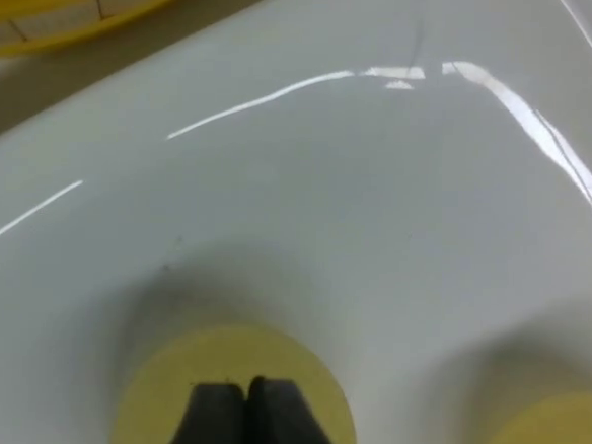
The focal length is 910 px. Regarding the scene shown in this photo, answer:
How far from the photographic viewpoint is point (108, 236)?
0.220 metres

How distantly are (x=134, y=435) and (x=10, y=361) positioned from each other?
4.1cm

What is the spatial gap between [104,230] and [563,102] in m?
0.118

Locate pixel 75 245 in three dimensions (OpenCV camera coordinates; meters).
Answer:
(-0.053, 0.006, 0.218)

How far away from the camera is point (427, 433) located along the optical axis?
0.786 ft

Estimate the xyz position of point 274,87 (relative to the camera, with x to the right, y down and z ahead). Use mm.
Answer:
(-5, -33, 224)

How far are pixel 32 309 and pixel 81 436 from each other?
3.4 cm

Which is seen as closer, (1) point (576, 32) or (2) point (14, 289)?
(2) point (14, 289)

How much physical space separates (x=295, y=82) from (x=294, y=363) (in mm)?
69

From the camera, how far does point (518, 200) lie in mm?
239

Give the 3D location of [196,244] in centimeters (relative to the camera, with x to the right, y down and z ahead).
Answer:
(-2.5, 0.6, 22.4)

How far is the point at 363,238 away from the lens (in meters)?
0.232

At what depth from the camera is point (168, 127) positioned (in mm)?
219

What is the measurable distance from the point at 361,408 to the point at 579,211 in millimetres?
75

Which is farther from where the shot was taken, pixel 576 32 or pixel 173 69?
pixel 576 32

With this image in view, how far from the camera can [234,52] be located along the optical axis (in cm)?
22.1

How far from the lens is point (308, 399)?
20.0cm

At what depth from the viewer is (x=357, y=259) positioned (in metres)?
0.233

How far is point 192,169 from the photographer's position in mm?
222

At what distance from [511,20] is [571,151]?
37 millimetres
